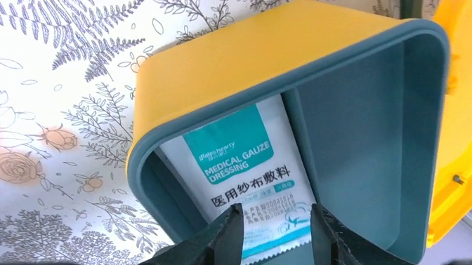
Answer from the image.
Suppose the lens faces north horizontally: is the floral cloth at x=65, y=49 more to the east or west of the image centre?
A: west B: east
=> A
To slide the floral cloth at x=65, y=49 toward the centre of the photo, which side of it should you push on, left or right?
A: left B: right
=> A
